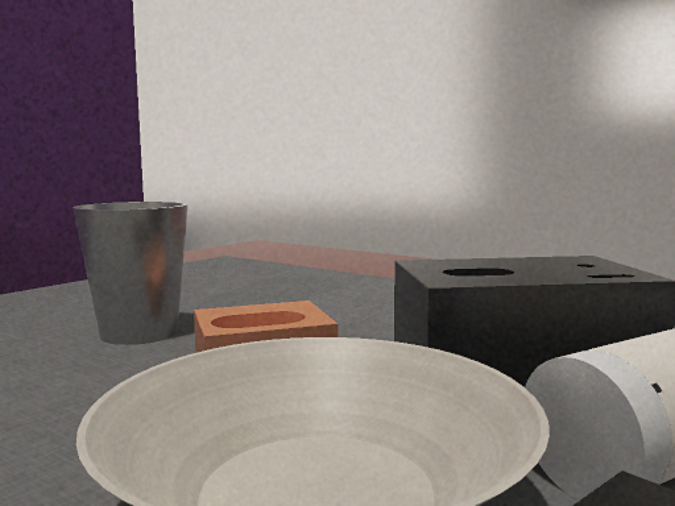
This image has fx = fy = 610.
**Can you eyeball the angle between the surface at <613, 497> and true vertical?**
Approx. 90°.

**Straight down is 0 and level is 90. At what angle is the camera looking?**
Approx. 81°.

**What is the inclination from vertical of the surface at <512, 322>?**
Approx. 0°.

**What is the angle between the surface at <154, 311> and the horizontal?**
Approx. 83°.

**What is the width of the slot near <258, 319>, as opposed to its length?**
Approx. 3 cm.

